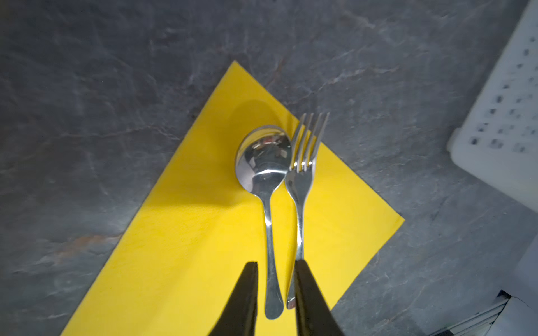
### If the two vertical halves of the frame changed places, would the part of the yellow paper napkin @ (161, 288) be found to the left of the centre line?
No

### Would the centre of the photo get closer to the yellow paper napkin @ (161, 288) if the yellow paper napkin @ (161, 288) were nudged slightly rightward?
Yes

